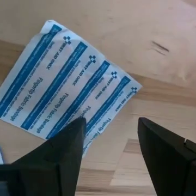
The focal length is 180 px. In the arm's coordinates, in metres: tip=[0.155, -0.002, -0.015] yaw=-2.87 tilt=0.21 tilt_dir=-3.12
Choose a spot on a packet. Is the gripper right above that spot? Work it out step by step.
Packet: at (61, 88)
Spot straight below the gripper: (113, 124)
Error right in the picture ≈ -0.031 m
Error up in the picture ≈ 0.028 m
Picture right, in the arm's axes = (cos(yaw), sin(yaw)) = (cos(-2.87), sin(-2.87)) = (-0.963, -0.268)
Picture up, in the arm's axes = (-sin(yaw), cos(yaw)) = (0.268, -0.963)
Move = error right · picture right + error up · picture up = -0.031 · (-0.963, -0.268) + 0.028 · (0.268, -0.963) = (0.037, -0.019) m
Goal = tip + move = (0.155, -0.002) + (0.037, -0.019) = (0.192, -0.021) m
Distance to move = √(0.037² + (-0.019)²) = 0.042 m
Lined up (within 0.02 m)? 0.042 ≥ 0.02, so no
